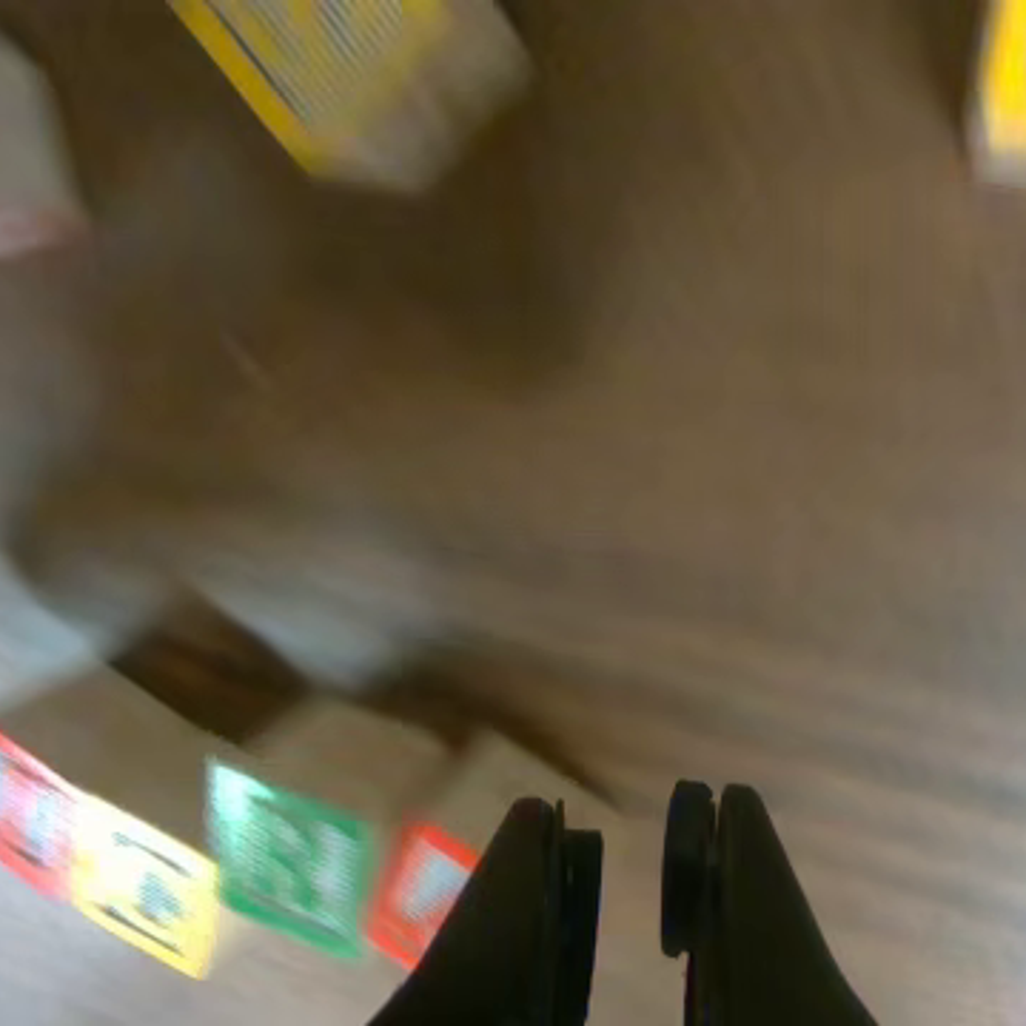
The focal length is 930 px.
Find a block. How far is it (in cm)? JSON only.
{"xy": [314, 793], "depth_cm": 15.5}
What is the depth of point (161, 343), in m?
0.176
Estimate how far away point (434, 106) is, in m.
0.143
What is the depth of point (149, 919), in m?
0.174
